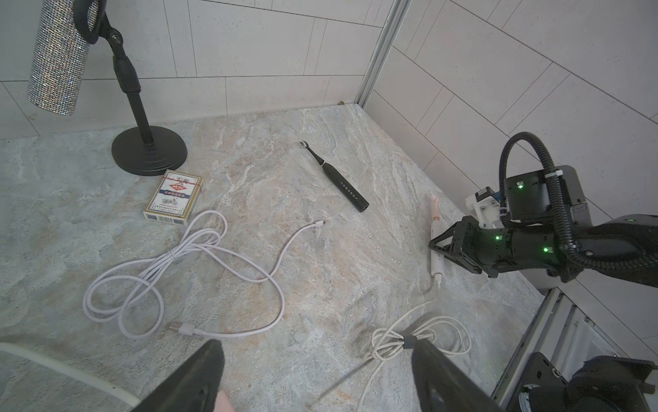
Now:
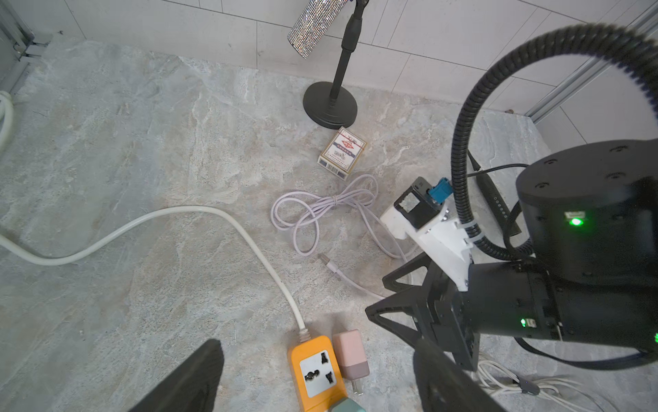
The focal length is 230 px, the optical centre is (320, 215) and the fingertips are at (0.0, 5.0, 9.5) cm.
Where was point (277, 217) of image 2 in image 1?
[93, 309]
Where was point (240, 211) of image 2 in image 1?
[35, 327]
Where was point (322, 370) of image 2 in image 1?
out of view
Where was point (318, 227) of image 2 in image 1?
[160, 292]
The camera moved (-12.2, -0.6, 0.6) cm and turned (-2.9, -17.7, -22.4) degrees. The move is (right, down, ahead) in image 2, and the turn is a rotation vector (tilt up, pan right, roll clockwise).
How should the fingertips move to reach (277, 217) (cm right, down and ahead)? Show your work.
Same point in image 1: (93, 309)
Lens distortion: small
Corrected for the turn = (93, 309) rotated by (2.9, 17.7, 22.4) degrees = (192, 217)
Parallax in x = 192 - 277 = -85 px
Pixels from centre = 192 - 320 = -128 px
Depth = (focal length × move right - pixels from centre × move ahead) / parallax = (230 × (-12.2) - (-128) × 0.6) / (-85) = (-2806 - (-76.8)) / (-85) = -2729.2 / (-85) = 32.1 cm
Right of the camera = (x - centre x) × depth / focal length = (277 - 320) × 32.1 / 230 = -6.0 cm
Down from the camera = (y - centre y) × depth / focal length = (217 - 215) × 32.1 / 230 = 0.3 cm
From the fingertips = (right, down, depth) - fingertips = (-6.0, 0.3, 32.1) - (0.0, 5.0, 9.5) = (-6.0, -4.7, 22.6) cm
Would the fingertips close on that exact spot? no
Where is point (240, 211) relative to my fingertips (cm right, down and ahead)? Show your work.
Same point in image 1: (35, 327)
Lens distortion: small
Corrected for the turn = (35, 327) rotated by (2.9, 17.7, 22.4) degrees = (157, 213)
Parallax in x = 157 - 240 = -83 px
Pixels from centre = 157 - 320 = -163 px
Depth = (focal length × move right - pixels from centre × move ahead) / parallax = (230 × (-12.2) - (-163) × 0.6) / (-83) = (-2806 - (-97.8)) / (-83) = -2708.2 / (-83) = 32.6 cm
Right of the camera = (x - centre x) × depth / focal length = (240 - 320) × 32.6 / 230 = -11.3 cm
Down from the camera = (y - centre y) × depth / focal length = (211 - 215) × 32.6 / 230 = -0.6 cm
From the fingertips = (right, down, depth) - fingertips = (-11.3, -0.6, 32.6) - (0.0, 5.0, 9.5) = (-11.3, -5.6, 23.1) cm
Would the fingertips close on that exact spot? no
